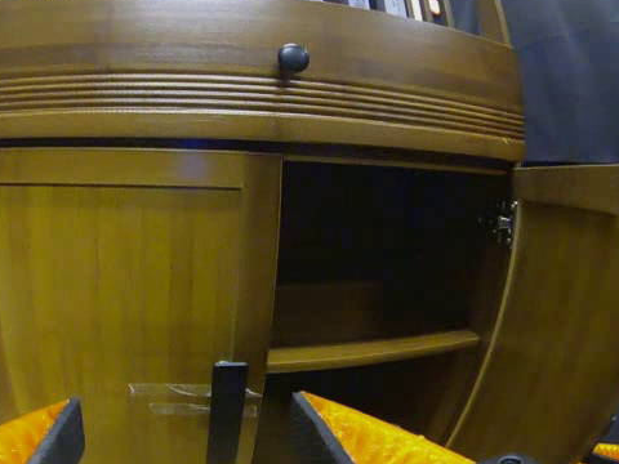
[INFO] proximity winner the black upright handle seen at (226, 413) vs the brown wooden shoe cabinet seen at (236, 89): The brown wooden shoe cabinet
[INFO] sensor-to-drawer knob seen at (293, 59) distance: 0.291 m
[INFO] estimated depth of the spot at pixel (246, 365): 0.340 m
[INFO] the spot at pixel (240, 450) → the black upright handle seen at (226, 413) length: 0.071 m
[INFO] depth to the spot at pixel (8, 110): 0.232 m
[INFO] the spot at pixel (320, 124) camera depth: 0.318 m
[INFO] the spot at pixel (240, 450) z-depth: 0.365 m
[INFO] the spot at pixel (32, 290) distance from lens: 0.272 m
